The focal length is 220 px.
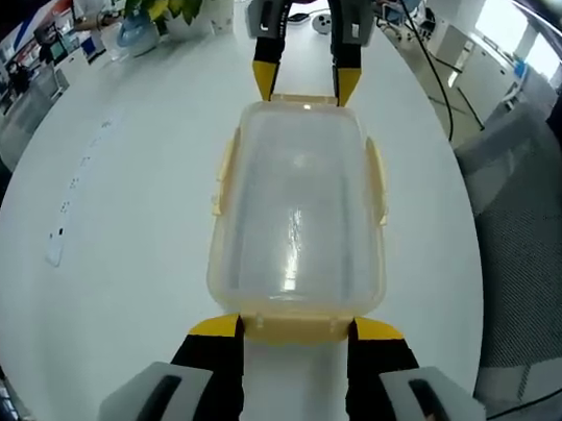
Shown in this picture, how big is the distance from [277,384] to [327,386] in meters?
0.044

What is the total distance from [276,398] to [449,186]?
319 millimetres

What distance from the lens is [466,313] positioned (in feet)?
0.532

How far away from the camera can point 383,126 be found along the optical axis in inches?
10.70

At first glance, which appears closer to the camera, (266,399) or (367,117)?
(266,399)

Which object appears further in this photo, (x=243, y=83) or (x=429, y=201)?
(x=243, y=83)

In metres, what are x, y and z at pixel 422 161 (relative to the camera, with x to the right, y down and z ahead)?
(0.189, -0.068, 0.248)

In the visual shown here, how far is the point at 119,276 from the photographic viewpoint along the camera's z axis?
185 millimetres

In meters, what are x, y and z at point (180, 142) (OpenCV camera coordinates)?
(-0.132, -0.089, 0.258)

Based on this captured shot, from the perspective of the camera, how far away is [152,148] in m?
0.257

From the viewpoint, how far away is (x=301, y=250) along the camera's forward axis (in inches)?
6.60

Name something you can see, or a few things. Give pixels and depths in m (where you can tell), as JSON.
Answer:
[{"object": "white table", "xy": [103, 218]}, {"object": "clear plastic food container", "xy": [299, 207]}, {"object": "yellow latch", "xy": [296, 329], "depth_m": 0.105}]

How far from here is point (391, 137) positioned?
263mm

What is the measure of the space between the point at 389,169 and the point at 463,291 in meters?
0.173

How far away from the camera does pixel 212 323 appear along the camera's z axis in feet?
0.303

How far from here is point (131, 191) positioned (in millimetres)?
229

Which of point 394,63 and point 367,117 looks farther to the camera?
point 394,63

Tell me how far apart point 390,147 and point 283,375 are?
0.285 meters
